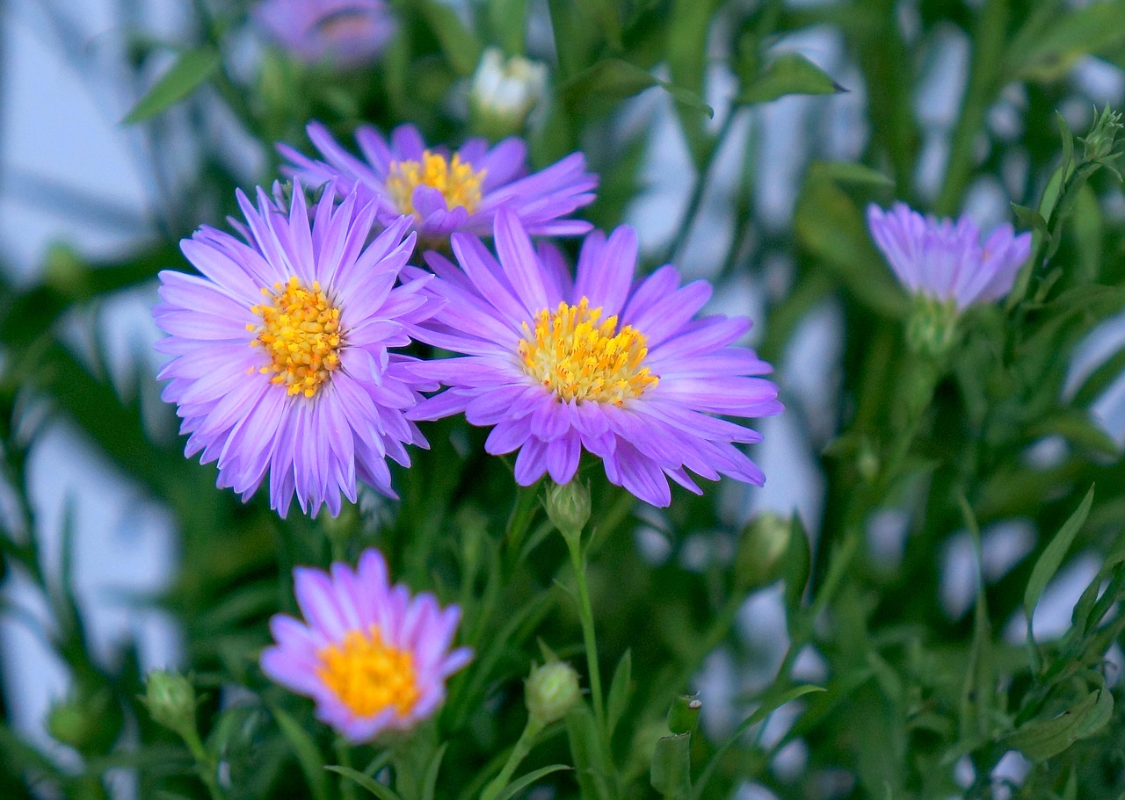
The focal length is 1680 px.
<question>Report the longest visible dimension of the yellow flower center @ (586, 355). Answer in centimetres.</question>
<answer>1.2 centimeters</answer>
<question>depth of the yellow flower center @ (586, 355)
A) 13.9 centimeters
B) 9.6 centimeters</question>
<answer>A</answer>
